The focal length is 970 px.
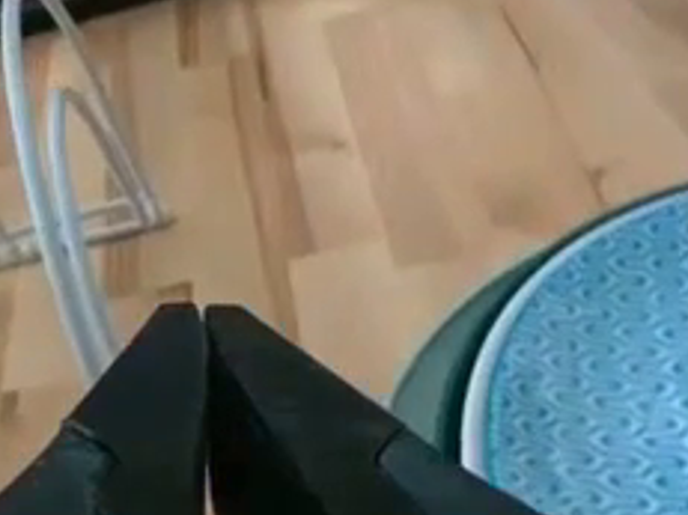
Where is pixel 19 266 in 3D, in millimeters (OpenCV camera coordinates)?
(-162, 6, 468)

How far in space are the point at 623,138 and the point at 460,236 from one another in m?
0.091

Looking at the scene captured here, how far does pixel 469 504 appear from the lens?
2.65 inches

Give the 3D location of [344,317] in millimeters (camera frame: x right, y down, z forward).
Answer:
(-2, 24, 412)

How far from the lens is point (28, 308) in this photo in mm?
445

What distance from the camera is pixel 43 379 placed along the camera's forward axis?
41.0cm

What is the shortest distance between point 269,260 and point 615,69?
197mm

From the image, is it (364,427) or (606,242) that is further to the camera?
(606,242)

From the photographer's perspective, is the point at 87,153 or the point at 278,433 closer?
the point at 278,433

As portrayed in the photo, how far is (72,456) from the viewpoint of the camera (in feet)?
0.222

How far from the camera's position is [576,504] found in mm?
300

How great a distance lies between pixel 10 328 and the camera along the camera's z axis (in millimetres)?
436

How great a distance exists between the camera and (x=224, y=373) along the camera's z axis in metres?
0.089

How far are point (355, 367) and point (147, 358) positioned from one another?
306 mm

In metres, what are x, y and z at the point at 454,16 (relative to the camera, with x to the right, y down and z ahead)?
(0.060, -0.136, 0.563)

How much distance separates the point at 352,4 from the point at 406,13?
3.6 cm

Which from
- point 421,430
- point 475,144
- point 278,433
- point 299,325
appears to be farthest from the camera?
point 475,144

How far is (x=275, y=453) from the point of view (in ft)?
0.247

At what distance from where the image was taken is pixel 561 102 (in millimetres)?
491

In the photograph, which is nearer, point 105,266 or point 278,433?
point 278,433

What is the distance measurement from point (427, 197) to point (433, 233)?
24 millimetres

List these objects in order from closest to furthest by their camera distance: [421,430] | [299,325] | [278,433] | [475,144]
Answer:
[278,433]
[421,430]
[299,325]
[475,144]

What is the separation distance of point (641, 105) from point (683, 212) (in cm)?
12.5
